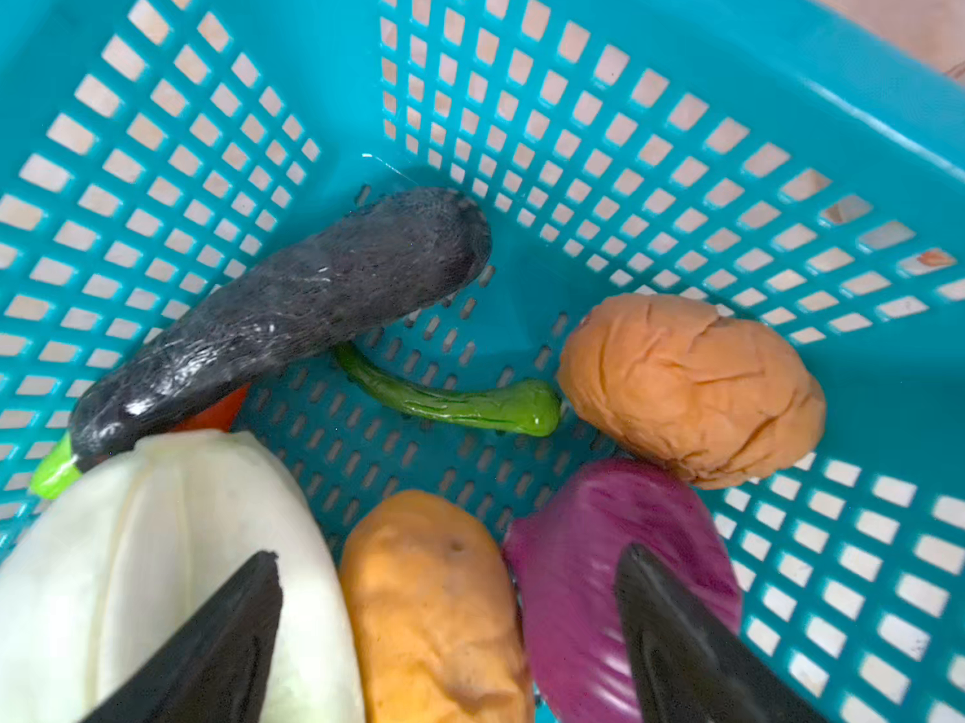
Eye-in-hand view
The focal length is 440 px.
Compute the distance along the gripper's forward axis from the finger tips to the teal basket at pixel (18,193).
Options: 25 mm | 16 mm | 39 mm | 60 mm
=> 39 mm
Compute the distance along the gripper's forward axis from the finger tips to the tan potato at pixel (692,382).
Options: 245 mm | 136 mm | 41 mm | 75 mm
=> 41 mm
Compute the distance along the gripper's forward axis from the finger tips to the green pepper at pixel (519,407).
Options: 132 mm | 243 mm | 446 mm | 72 mm
=> 72 mm
in gripper frame, up/down to the tan potato at pixel (692,382)?
=> 17 mm up
